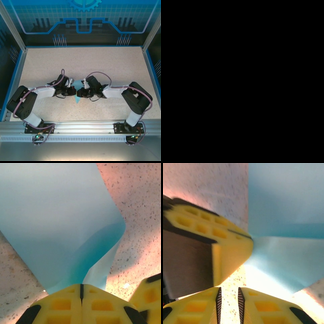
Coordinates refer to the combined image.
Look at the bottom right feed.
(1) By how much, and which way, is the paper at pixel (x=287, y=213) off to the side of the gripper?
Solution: right by 4.6 centimetres
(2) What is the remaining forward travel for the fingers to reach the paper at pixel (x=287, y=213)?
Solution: around 3.6 centimetres
